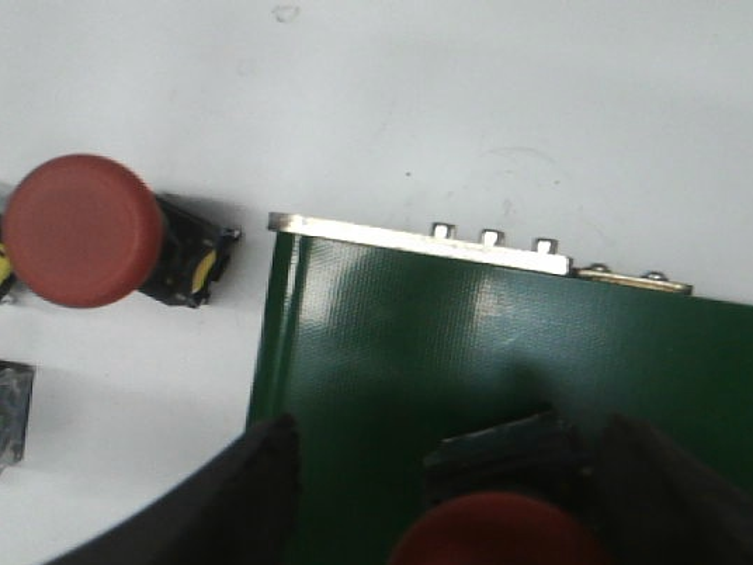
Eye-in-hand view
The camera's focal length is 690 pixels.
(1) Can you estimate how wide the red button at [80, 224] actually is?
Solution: 3.8 cm.
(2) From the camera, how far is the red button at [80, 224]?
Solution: 17.4 cm.
